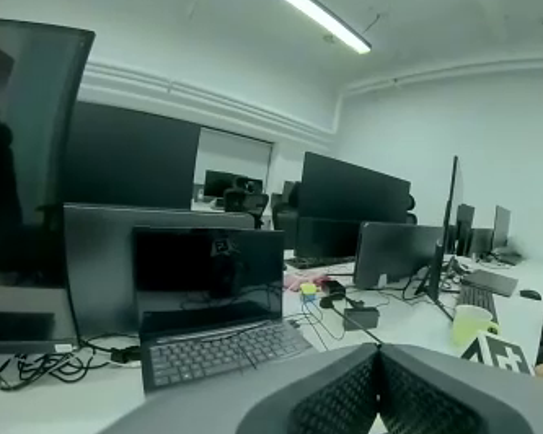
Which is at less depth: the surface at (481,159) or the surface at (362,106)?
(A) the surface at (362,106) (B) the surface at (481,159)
(B) the surface at (481,159)
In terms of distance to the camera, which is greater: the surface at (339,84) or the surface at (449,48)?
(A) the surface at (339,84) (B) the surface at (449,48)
(A) the surface at (339,84)
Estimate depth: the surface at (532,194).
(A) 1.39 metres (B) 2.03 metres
(A) 1.39 metres
